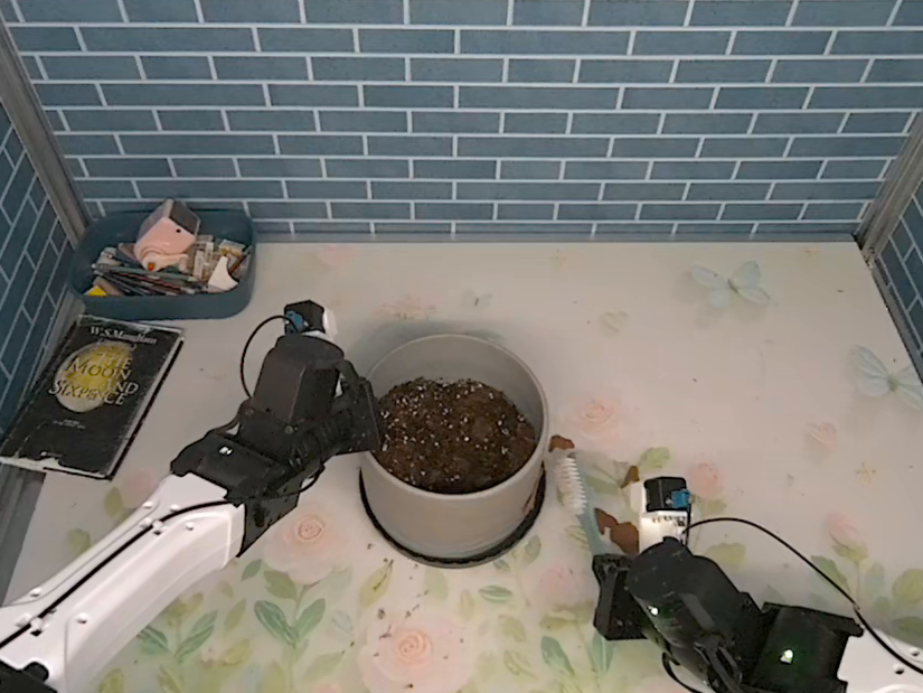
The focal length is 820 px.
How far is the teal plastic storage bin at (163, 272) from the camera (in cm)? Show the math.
Real size ≈ 12.5 cm
Edge pixels: (163, 227), (163, 317)
Size in pixels = 317 − 227 = 90 px
Distance from the camera = focal length × real size ÷ size in pixels = 820 × 12.5 ÷ 90 = 113.9 cm
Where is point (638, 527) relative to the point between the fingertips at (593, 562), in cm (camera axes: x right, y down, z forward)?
2.7, -5.7, -8.1
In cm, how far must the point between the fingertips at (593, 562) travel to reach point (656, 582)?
20.9
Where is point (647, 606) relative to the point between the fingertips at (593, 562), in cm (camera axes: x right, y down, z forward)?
0.4, -3.1, -21.0
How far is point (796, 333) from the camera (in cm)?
113.4
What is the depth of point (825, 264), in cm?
122.4
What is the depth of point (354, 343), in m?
1.113
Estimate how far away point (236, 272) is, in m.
1.135
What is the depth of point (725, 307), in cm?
116.6
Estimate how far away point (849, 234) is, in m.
1.271
